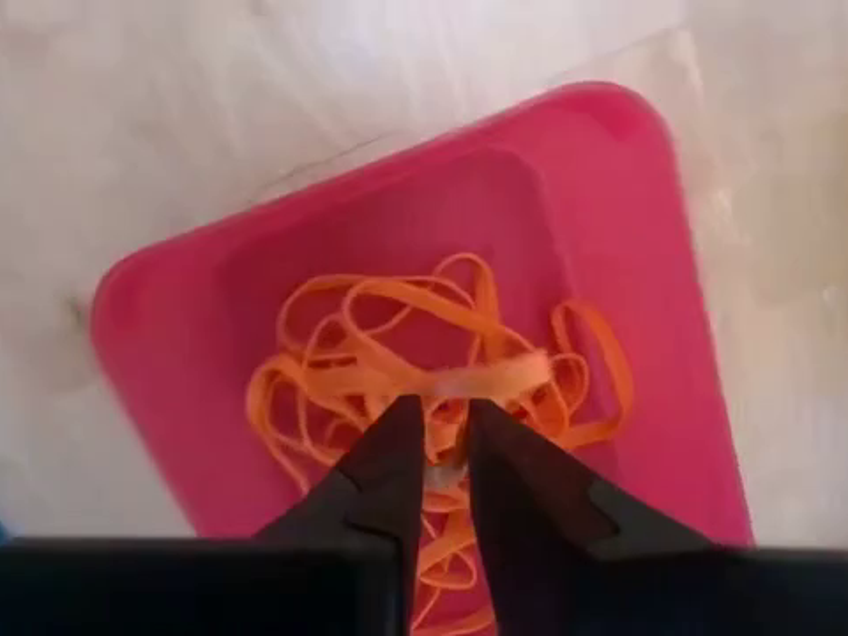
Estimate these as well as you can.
Would moving the gripper 20 cm in its pointing direction leave it still before the shallow red plastic basket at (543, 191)?
Answer:
No.
side-to-side offset of the shallow red plastic basket from fingertips
(Unit: centimetres) Just the number. Positive means right.
Answer:
+3.7
